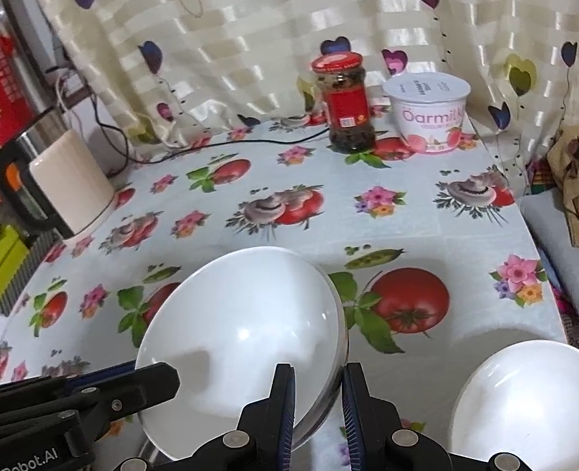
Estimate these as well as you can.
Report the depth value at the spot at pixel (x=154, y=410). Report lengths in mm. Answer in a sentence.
The estimated depth of the spot at pixel (x=154, y=410) from the camera is 142mm.
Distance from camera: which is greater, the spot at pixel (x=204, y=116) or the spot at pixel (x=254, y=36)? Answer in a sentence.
For the spot at pixel (x=204, y=116) versus the spot at pixel (x=254, y=36), the deeper object is the spot at pixel (x=204, y=116).
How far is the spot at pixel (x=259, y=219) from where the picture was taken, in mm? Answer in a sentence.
The camera's distance to the spot at pixel (x=259, y=219) comes out to 401mm.
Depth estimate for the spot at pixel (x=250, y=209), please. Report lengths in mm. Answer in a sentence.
The camera's distance to the spot at pixel (x=250, y=209) comes out to 421mm.
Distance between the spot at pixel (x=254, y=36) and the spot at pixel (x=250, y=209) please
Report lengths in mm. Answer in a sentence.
Going straight from the spot at pixel (x=254, y=36) to the spot at pixel (x=250, y=209) covers 303mm.
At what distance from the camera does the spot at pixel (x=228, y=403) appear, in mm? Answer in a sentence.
The photo places the spot at pixel (x=228, y=403) at a depth of 162mm.
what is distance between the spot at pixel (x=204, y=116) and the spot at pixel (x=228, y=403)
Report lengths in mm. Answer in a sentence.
The actual distance between the spot at pixel (x=204, y=116) and the spot at pixel (x=228, y=403) is close to 550mm.
